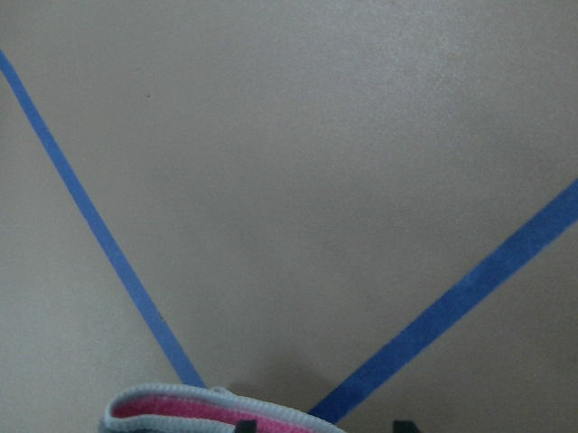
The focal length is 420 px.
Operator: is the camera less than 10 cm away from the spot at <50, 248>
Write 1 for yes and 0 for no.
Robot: 0
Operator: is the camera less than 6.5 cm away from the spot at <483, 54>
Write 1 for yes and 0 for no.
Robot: 0
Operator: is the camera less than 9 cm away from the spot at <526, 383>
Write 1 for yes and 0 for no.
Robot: 0
